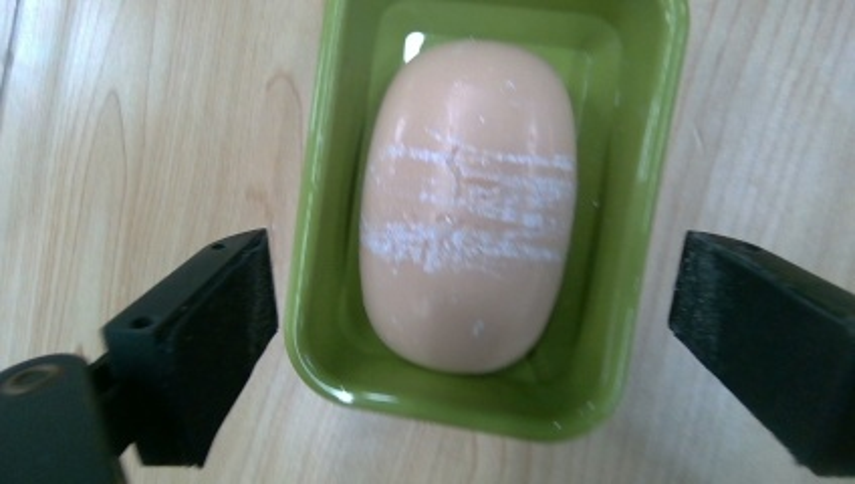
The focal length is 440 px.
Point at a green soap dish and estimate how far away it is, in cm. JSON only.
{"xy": [323, 251], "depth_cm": 11.9}
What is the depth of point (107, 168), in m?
0.159
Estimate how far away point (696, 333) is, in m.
0.090
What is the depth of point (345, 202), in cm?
12.6
